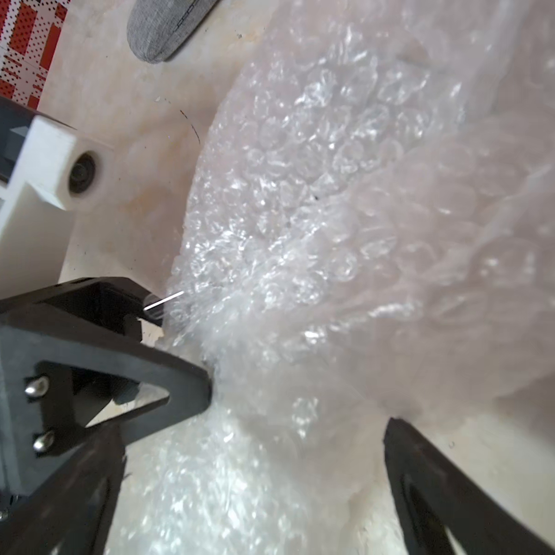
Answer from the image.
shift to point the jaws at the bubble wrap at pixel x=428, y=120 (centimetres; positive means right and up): (5.0, 8.5)
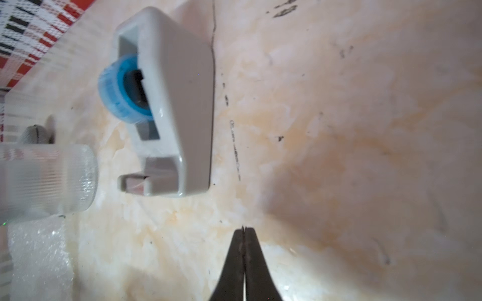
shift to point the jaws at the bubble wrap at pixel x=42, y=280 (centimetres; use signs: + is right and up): (-33.2, -22.1)
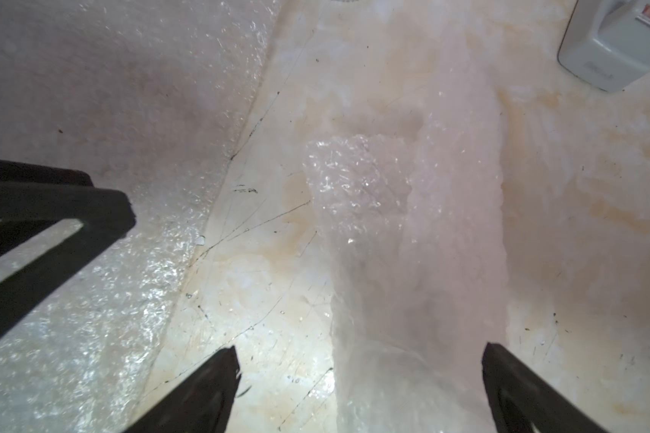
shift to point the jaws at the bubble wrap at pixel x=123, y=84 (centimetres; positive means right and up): (-16.4, 9.0)
